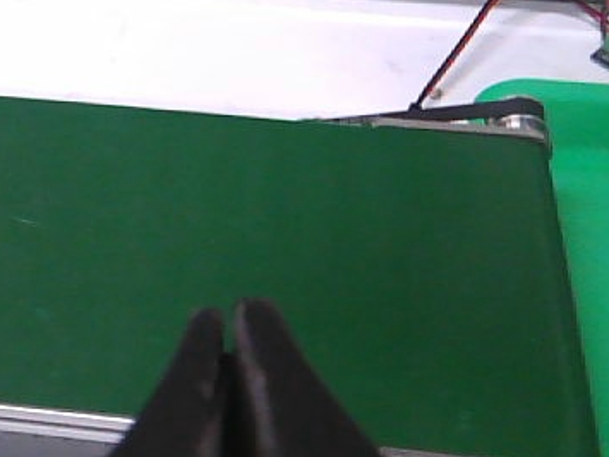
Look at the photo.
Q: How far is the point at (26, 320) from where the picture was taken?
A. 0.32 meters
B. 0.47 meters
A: A
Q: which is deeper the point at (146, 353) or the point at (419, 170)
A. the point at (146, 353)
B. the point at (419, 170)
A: B
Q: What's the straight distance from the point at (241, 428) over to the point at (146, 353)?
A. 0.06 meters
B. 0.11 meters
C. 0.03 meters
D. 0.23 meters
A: D
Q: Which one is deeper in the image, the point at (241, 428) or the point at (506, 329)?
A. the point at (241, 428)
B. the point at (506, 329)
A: B
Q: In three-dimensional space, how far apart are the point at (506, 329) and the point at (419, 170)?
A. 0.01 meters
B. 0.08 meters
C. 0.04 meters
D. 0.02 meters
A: B
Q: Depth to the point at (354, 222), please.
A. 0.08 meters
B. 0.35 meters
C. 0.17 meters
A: B
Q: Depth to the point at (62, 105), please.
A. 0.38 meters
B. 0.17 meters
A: A
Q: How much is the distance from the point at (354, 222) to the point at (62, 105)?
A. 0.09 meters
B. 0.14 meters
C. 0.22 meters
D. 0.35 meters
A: B
